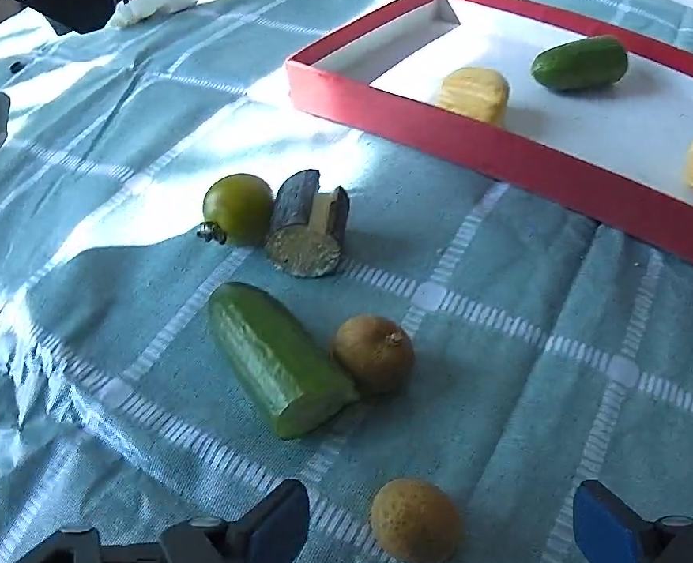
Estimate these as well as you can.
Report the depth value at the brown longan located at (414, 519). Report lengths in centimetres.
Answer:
Close to 16.7 cm.
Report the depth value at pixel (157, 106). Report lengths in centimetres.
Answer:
Close to 38.0 cm.
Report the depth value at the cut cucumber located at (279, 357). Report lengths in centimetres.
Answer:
Close to 20.4 cm.
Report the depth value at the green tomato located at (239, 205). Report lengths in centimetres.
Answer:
Close to 26.3 cm.
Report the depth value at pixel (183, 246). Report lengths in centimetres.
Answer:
Close to 28.5 cm.
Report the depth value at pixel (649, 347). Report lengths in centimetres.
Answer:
Close to 22.5 cm.
